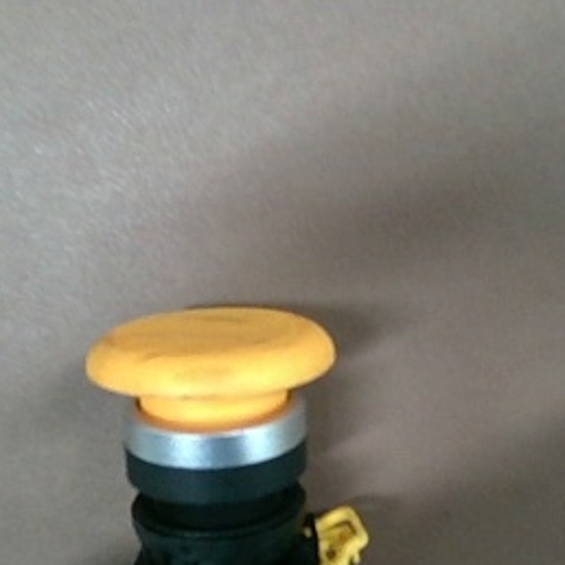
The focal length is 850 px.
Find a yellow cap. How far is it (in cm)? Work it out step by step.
Position in the image: (204, 369)
Opposite edges: (86, 369), (327, 369)
Size in pixels = 327 - 86 = 241 px
Real size ~ 3.9 cm
Distance from the camera = focal length * real size / size in pixels = 850 * 3.9 / 241 = 13.8 cm
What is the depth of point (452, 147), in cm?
14.8
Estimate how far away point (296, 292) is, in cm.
15.5
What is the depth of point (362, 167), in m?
0.15
